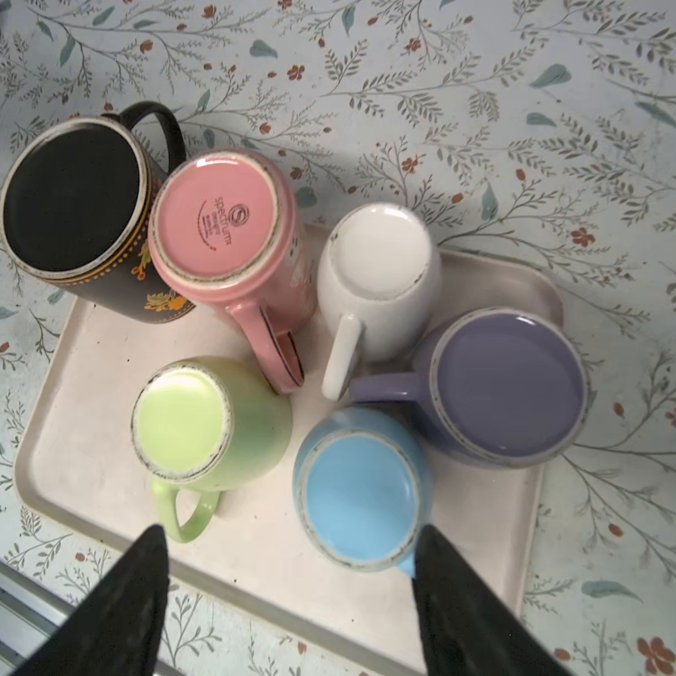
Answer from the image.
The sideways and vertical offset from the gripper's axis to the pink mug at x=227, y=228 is 33 millimetres left and 40 millimetres up.
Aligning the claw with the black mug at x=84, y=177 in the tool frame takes 125 millimetres left and 61 millimetres up.
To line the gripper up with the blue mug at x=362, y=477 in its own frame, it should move 34 millimetres right and 48 millimetres down.
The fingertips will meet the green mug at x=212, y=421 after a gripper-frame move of 39 millimetres left, 39 millimetres down and 92 millimetres forward.
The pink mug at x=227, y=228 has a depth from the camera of 207 millimetres.
